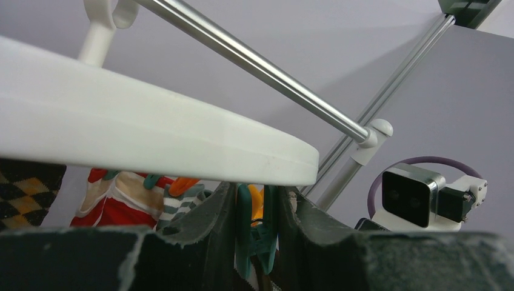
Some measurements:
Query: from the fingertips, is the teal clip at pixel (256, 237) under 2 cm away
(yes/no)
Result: no
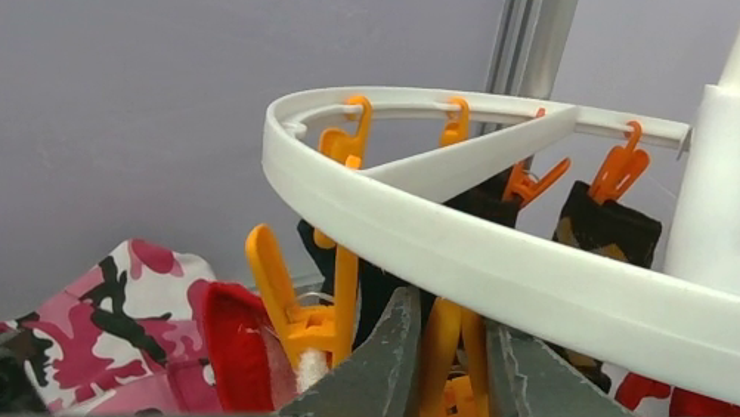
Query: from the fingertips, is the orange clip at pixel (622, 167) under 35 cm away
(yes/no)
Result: yes
